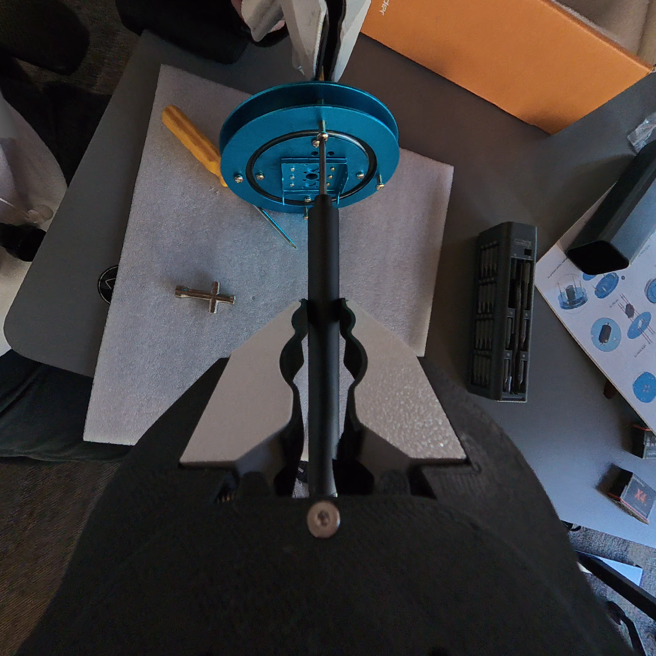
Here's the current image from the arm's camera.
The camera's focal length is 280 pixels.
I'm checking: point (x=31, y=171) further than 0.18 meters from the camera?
Yes.
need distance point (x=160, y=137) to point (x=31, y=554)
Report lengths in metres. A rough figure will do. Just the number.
1.23
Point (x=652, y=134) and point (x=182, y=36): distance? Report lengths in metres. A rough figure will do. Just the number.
0.54
